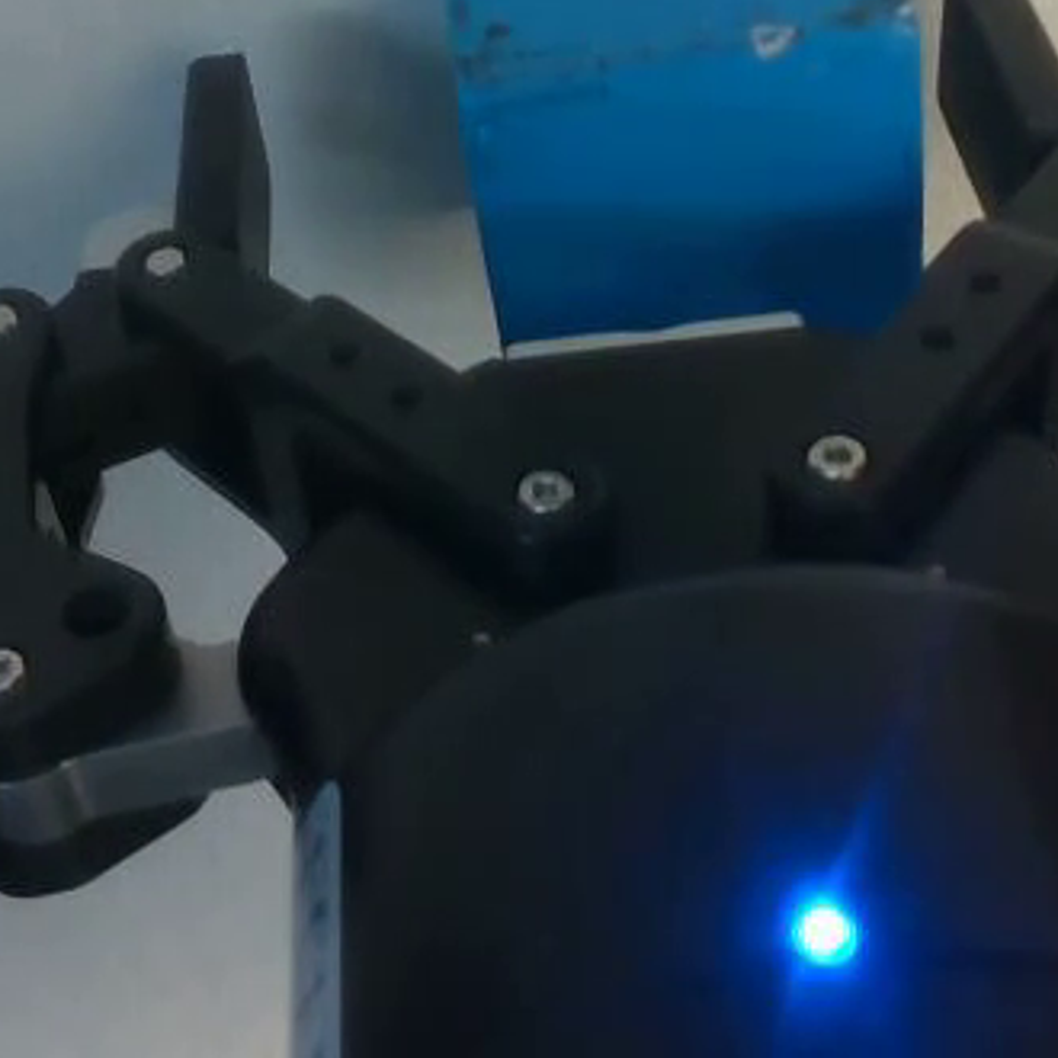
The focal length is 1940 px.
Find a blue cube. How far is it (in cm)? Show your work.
Location: (687, 30)
Endpoints: (464, 122), (920, 70)
Span in pixels = sqrt((920 - 464)**2 + (122 - 70)**2) = 459 px
Real span ~ 4.8 cm
Depth = focal length * real span / span in pixels = 1940 * 4.8 / 459 = 20.3 cm
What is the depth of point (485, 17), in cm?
22.4
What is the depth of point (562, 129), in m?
0.212
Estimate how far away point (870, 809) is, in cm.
10.7
